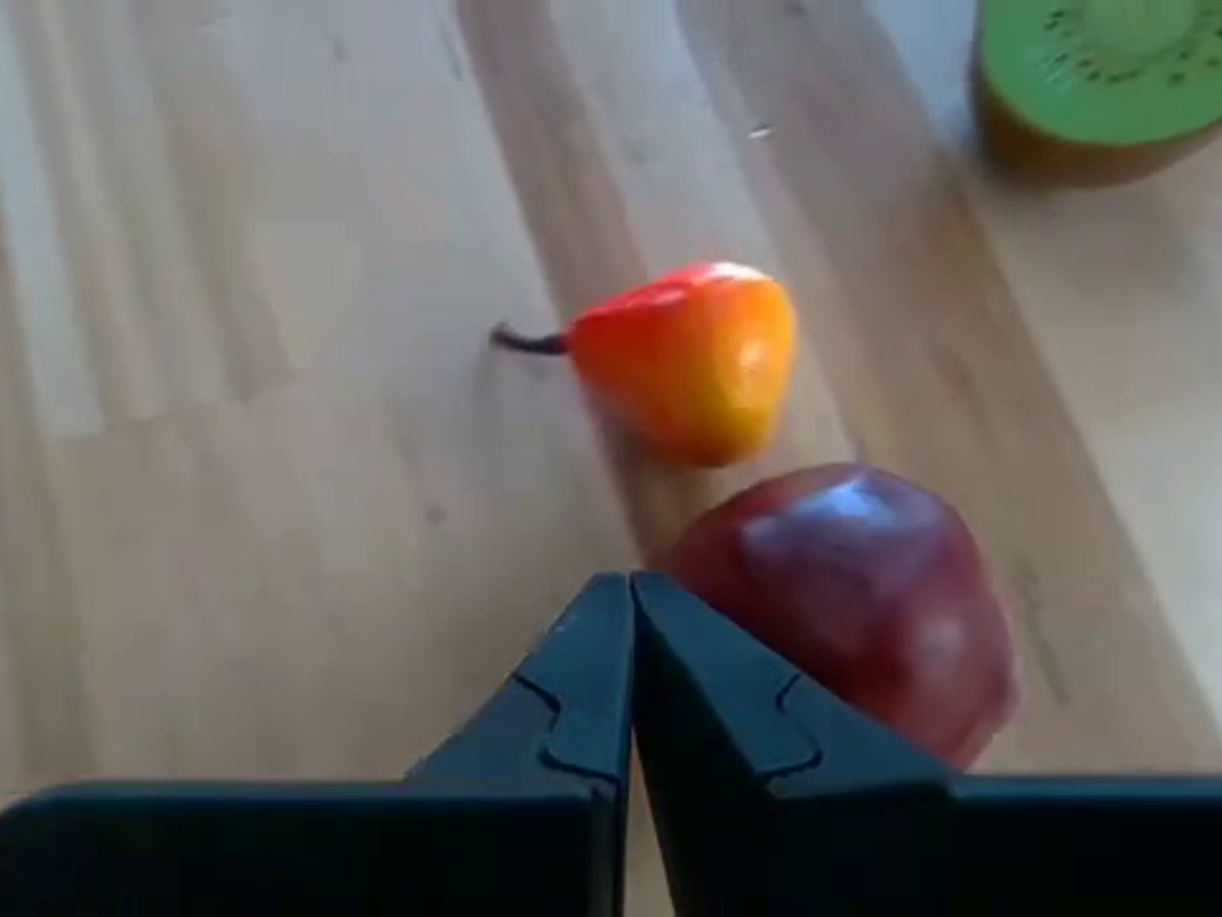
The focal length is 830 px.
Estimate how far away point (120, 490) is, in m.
0.13
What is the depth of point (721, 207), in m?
0.16
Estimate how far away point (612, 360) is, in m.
0.13
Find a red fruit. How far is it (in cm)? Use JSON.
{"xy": [849, 599], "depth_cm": 10.8}
